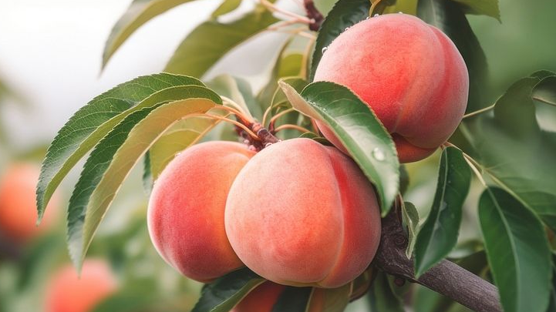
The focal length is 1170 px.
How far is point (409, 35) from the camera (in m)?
0.516
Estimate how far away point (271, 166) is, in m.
0.506
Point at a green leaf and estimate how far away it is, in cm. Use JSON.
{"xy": [106, 122], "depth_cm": 53.0}
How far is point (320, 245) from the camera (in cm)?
49.5
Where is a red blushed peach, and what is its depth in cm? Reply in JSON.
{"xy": [402, 79], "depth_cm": 50.7}
